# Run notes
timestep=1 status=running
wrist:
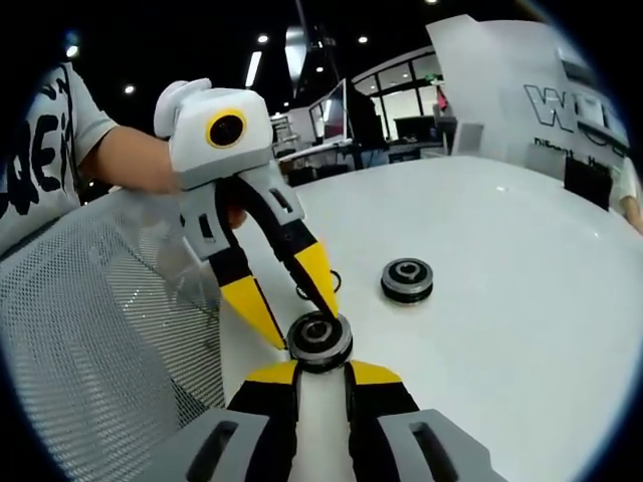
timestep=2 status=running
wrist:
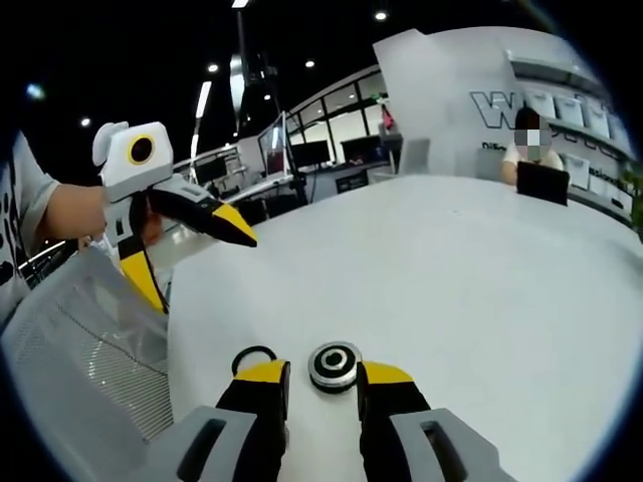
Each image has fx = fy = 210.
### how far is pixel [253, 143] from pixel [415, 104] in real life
Around 380.7 centimeters

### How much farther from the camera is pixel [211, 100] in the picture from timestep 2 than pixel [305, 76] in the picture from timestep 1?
182.3 centimeters

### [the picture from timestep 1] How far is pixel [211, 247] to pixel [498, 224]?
Around 34.3 centimeters

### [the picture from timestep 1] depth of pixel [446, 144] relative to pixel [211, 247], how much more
Around 174.0 centimeters

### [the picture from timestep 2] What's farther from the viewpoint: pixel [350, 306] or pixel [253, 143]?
Pixel [253, 143]

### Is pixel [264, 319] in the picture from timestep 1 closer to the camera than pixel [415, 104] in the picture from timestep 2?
Yes

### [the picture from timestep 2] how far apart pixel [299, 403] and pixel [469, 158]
Around 257.2 centimeters

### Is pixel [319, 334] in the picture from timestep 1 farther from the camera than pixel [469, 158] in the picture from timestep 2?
No

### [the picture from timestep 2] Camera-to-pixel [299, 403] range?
Around 13.4 centimeters

